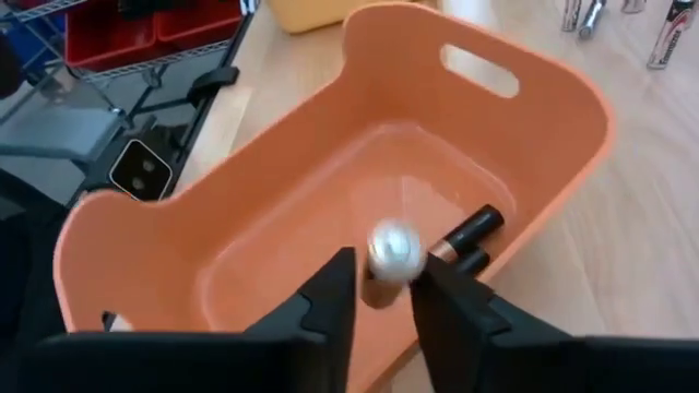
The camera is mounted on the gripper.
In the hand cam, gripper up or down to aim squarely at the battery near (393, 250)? Up
